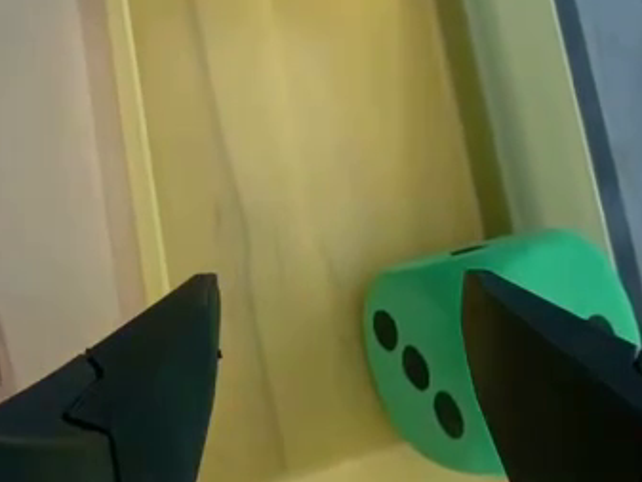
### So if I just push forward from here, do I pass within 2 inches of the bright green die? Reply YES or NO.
NO

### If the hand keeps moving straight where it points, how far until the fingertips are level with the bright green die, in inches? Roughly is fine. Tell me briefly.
Looks like 4 inches.

